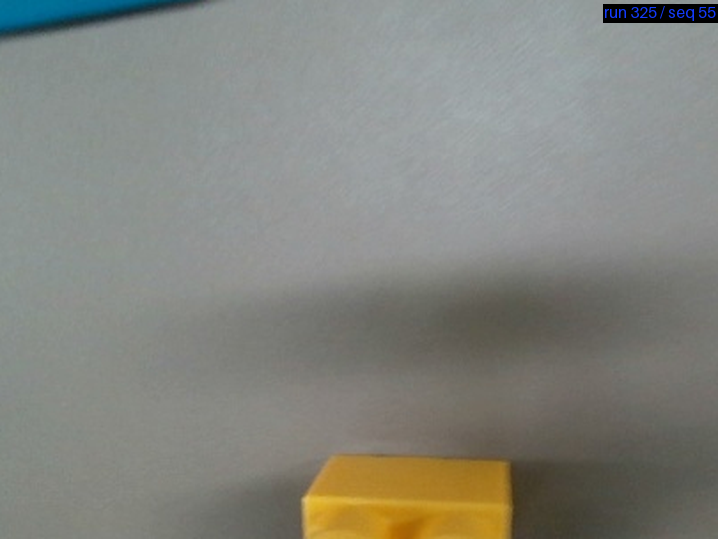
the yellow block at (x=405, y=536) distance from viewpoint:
20 cm.
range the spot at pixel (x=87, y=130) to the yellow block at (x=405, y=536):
17 cm.
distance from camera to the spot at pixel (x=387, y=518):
20 cm.
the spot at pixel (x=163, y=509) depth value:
25 cm.
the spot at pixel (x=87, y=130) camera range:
24 cm.
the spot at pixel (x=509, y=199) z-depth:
22 cm.
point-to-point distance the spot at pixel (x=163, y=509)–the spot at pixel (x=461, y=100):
18 cm.
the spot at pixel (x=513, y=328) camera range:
22 cm.
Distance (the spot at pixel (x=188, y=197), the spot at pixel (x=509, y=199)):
11 cm.
